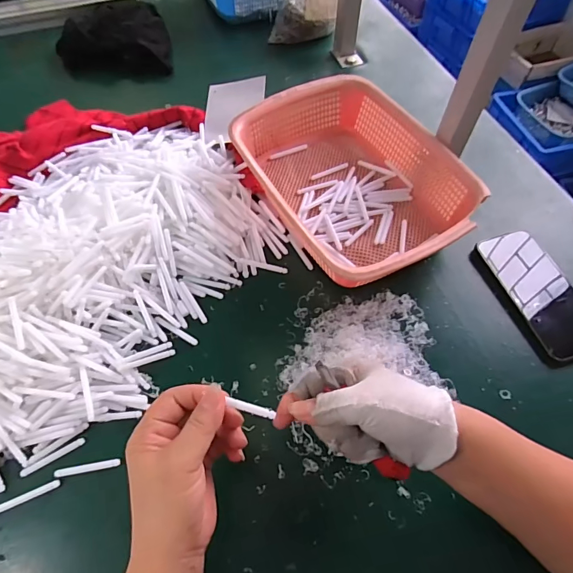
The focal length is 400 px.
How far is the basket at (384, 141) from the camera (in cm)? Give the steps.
Opposite edges: (303, 84), (421, 260)
True size ≈ 26.9 cm
Apparent size = √((421 - 303)² + (260 - 84)²) = 212 px
Distance from the camera = focal length × true size / apparent size = 400 × 26.9 / 212 = 50.8 cm
